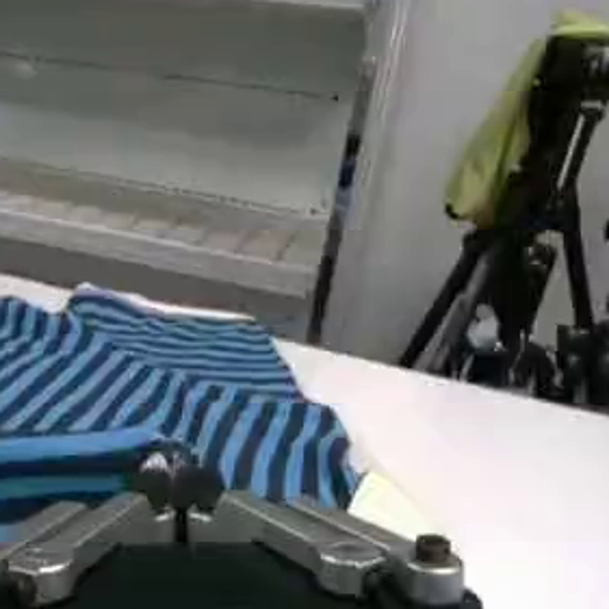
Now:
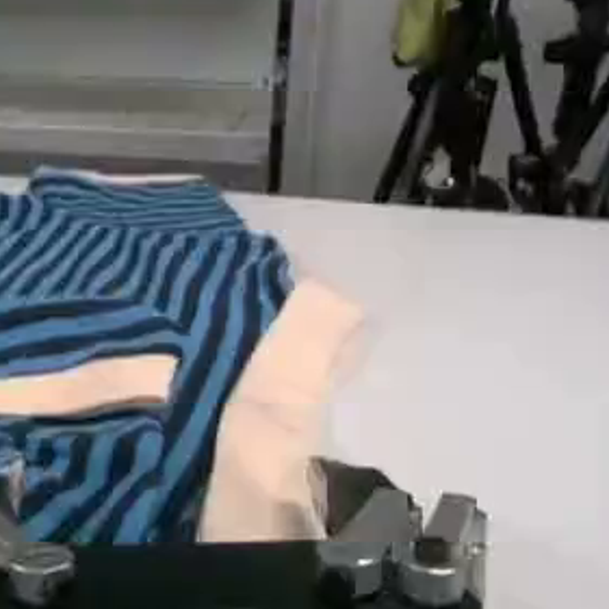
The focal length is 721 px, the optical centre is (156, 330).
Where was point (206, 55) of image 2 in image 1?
[258, 177]
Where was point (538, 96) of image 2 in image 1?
[594, 271]
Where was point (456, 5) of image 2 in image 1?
[518, 169]
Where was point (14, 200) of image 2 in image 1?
[52, 317]
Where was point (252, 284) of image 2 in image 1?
[311, 467]
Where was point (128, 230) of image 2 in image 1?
[173, 373]
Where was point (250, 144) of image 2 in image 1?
[296, 276]
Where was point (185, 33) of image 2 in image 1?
[240, 153]
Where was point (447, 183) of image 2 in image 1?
[494, 346]
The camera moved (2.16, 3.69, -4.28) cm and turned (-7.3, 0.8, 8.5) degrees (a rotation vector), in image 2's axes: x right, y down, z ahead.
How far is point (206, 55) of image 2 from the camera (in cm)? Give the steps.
Match in image 1: (258, 177)
Lens distortion: small
Without the rotation = (258, 177) rotated by (7.3, -0.8, -8.5) degrees = (220, 65)
Parallax in x = 220 - 206 = 14 px
Pixels from centre = 220 - 156 = 64 px
Depth = (focal length · move right - pixels from centre · move ahead) / parallax = (721 · 2.16 - 64 · (-4.28)) / 14 = (1557.36 - (-273.92)) / 14 = 1831.28 / 14 = 130.8 cm
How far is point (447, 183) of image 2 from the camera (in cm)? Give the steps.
Match in image 1: (494, 346)
Lens distortion: small
Without the rotation = (494, 346) rotated by (7.3, -0.8, -8.5) degrees = (477, 205)
Parallax in x = 477 - 447 = 30 px
Pixels from centre = 477 - 156 = 321 px
Depth = (focal length · move right - pixels from centre · move ahead) / parallax = (721 · 2.16 - 321 · (-4.28)) / 30 = (1557.36 - (-1373.88)) / 30 = 2931.24 / 30 = 97.7 cm
